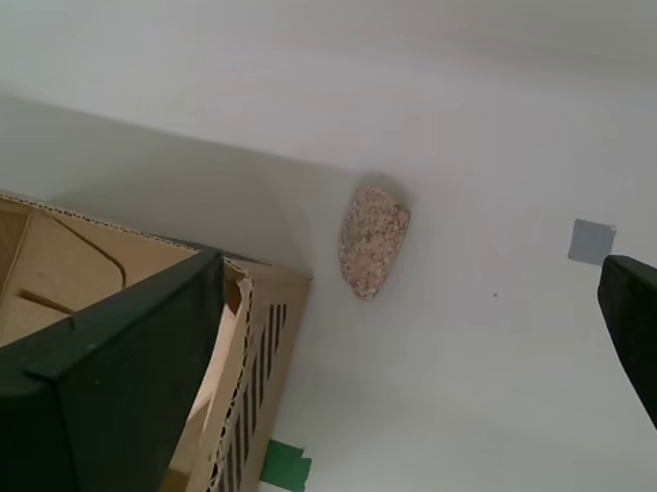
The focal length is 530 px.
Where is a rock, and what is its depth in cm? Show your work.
Position in the image: (375, 224)
Endpoints: (352, 287), (387, 192)
Span in pixels = √((387 − 352)² + (287 − 192)²) = 101 px
Physical span ≈ 6.5 cm
Distance = focal length × physical span / span in pixels = 530 × 6.5 / 101 = 34.1 cm
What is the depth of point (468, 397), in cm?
32.7
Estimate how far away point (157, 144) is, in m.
0.406
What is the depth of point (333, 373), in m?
0.346
